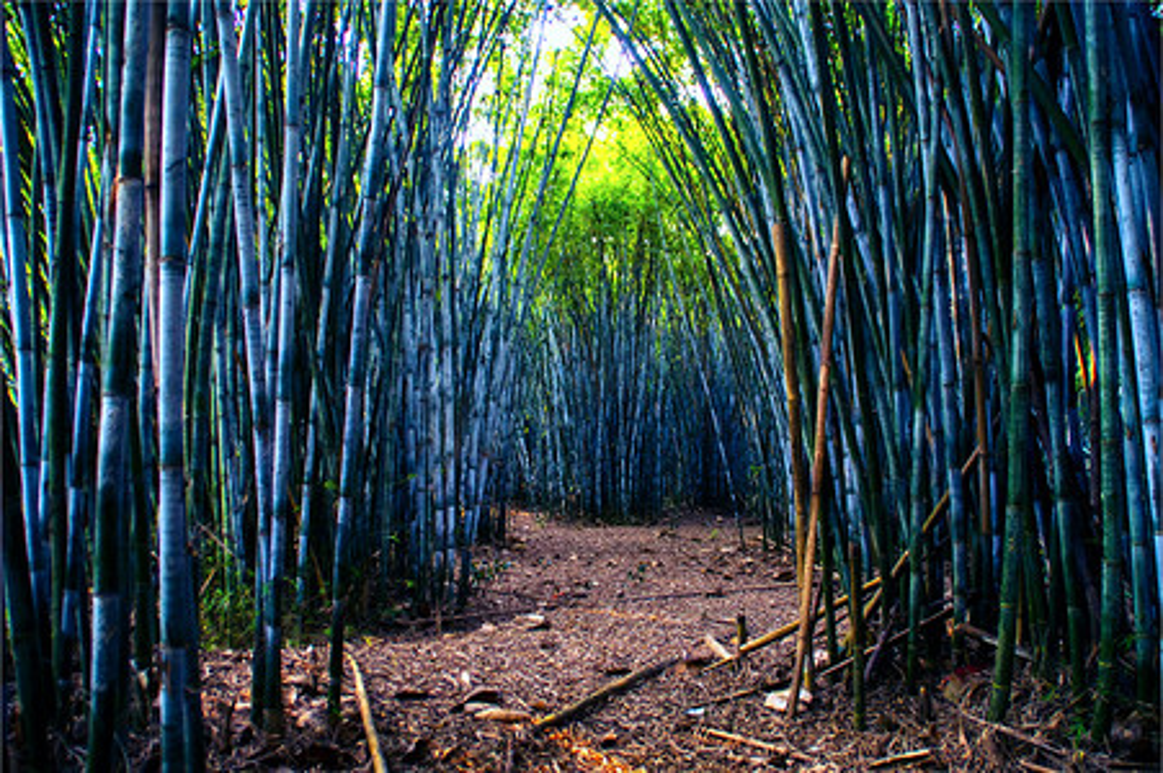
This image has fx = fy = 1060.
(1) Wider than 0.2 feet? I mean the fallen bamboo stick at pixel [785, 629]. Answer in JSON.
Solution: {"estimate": false}
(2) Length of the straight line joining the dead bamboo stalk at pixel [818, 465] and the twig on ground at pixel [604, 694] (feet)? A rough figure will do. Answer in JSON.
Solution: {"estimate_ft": 4}
